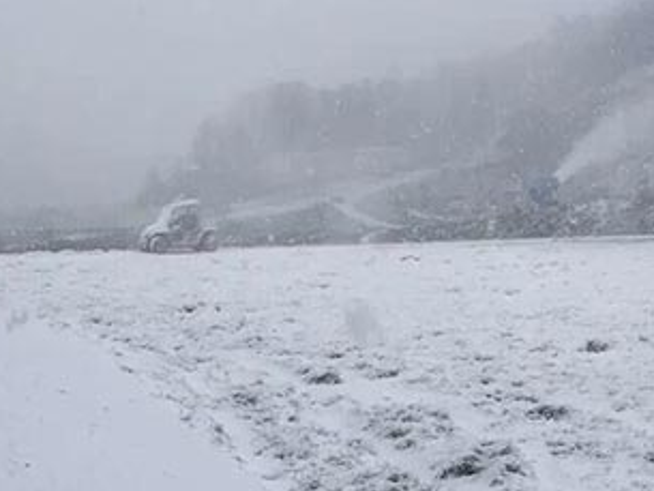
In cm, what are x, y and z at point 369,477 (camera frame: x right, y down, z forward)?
(32, 176, 737)

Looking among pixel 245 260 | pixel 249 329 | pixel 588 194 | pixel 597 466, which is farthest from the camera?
pixel 588 194

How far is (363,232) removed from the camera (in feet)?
141

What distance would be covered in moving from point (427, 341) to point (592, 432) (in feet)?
14.6

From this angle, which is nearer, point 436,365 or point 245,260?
point 436,365

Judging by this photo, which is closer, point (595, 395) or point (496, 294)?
point (595, 395)

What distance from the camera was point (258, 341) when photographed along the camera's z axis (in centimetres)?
1330

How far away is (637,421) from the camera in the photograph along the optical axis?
8085 millimetres

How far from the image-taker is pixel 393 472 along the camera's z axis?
7.36 metres

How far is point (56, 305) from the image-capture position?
18508mm

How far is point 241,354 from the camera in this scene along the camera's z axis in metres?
12.6

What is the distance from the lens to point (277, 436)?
28.7 feet

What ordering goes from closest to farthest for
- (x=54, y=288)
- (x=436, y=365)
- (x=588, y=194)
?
(x=436, y=365) < (x=54, y=288) < (x=588, y=194)

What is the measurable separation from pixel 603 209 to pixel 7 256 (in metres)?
20.7

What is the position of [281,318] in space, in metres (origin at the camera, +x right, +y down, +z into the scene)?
(-0.72, 1.14, 15.02)

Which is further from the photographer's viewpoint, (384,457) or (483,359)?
(483,359)

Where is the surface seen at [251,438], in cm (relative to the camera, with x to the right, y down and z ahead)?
(-70, 178, 886)

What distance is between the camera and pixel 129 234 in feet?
149

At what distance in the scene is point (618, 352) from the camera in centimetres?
1067

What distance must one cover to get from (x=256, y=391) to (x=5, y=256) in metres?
26.0

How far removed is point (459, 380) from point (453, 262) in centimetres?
1230

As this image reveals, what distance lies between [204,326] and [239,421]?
5443 mm

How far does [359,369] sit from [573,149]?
4788 centimetres
